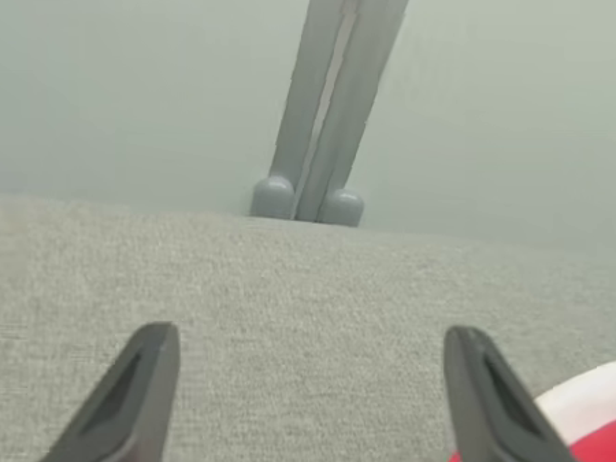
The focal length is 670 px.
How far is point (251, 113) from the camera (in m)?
0.593
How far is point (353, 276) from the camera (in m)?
0.302
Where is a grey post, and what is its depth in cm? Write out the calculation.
Position in the image: (359, 32)
Endpoints: (305, 13), (396, 38)
Size in pixels = sqrt((396 - 305)**2 + (38 - 13)**2) = 94 px
Real size ~ 8.0 cm
Depth = focal length * real size / size in pixels = 670 * 8.0 / 94 = 57.0 cm
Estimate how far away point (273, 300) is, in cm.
27.1
